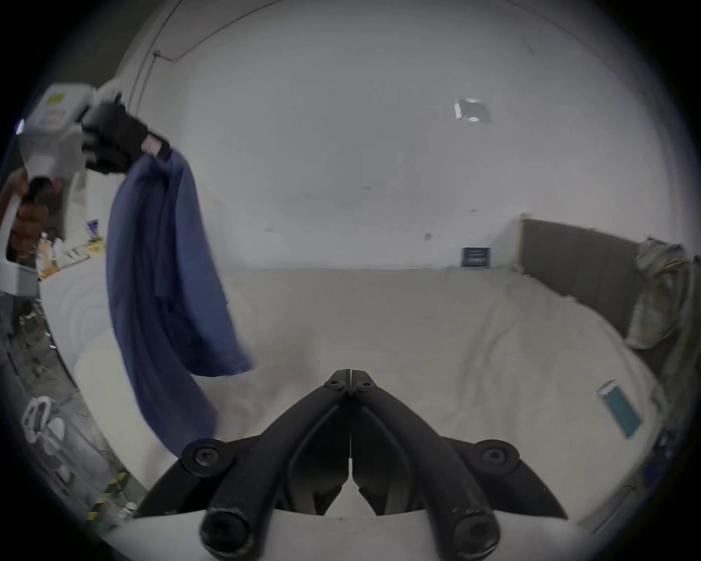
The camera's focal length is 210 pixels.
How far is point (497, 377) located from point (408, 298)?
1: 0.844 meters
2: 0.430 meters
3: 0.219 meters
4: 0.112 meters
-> 2: 0.430 meters
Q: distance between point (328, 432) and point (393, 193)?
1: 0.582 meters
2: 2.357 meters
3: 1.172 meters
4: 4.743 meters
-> 3: 1.172 meters
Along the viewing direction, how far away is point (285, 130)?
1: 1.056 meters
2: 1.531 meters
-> 1: 1.056 meters
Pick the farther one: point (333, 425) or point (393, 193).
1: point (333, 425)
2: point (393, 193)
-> 2: point (393, 193)
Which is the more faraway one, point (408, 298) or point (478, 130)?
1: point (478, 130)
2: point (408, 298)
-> 1: point (478, 130)
